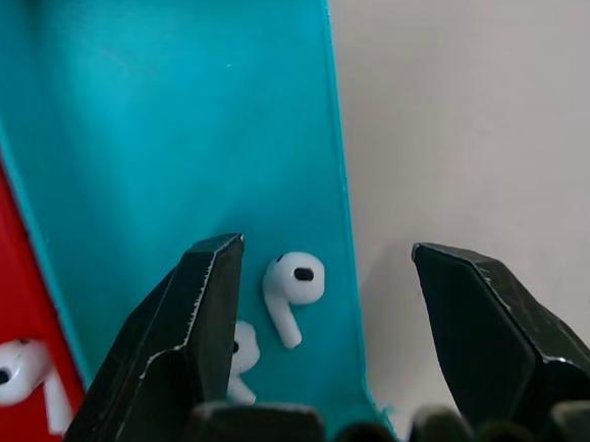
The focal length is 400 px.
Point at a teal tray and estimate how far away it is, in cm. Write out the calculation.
Position in the image: (184, 134)
Edge pixels: (27, 226), (347, 181)
Apparent size = sqrt((347 - 27)^2 + (226 - 181)^2) = 323 px
Physical size ≈ 7.6 cm
Depth = focal length * physical size / apparent size = 400 * 7.6 / 323 = 9.4 cm
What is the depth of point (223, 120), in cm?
10.1
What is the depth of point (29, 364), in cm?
8.5
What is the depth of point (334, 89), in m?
0.108
